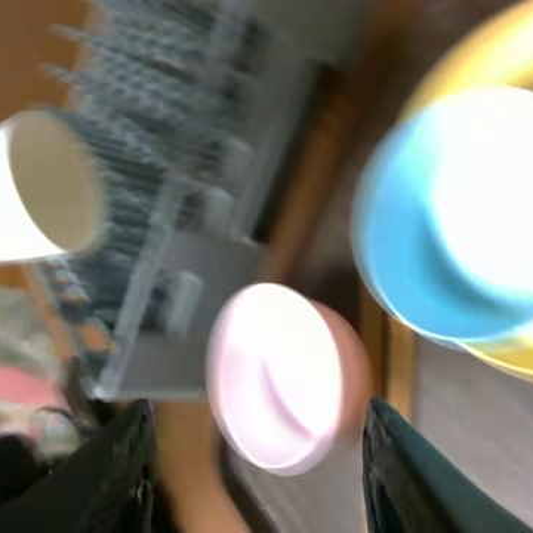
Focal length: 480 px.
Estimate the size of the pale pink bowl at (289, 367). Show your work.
Real size ≈ 11.5 cm
Edges: (288, 289), (288, 474)
Apparent size = 474 - 289 = 185 px
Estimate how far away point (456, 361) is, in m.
0.271
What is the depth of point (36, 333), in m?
0.994
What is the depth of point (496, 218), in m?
0.257
